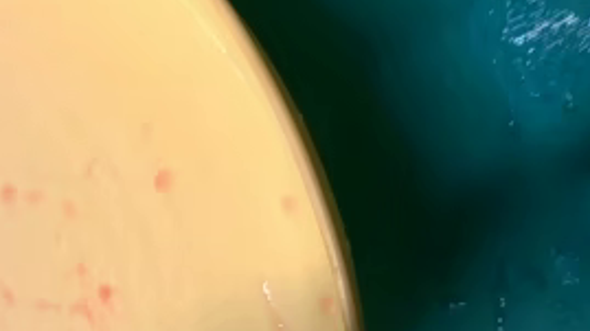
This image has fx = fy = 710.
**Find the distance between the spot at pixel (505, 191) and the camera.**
Roughly 12 cm from the viewpoint.

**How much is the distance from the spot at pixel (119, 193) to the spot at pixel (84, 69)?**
Roughly 2 cm.

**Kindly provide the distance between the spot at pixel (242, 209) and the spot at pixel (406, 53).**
About 4 cm.

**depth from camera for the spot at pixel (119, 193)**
It's about 12 cm away.

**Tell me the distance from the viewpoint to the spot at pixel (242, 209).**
It's roughly 11 cm from the lens.

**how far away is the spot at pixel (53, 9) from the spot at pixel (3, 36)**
Approximately 1 cm.

